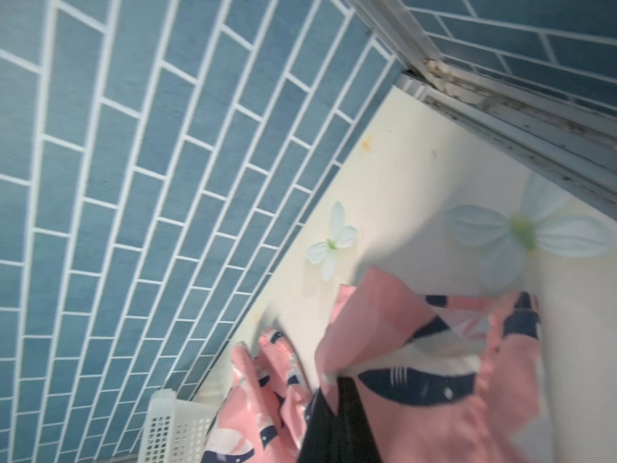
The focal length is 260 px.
| the white basket near column 166, row 429 z distance from camera (inches) | 20 |
| the point at column 530, row 87 depth value (inches) | 9 |
| nearer item, the point at column 207, row 444 vs the point at column 36, row 129 | point at column 36, row 129 |
| farther target (the point at column 533, row 276, the point at column 471, row 61) | point at column 471, row 61 |
| the point at column 497, row 239 distance from lens (inches) | 8 |
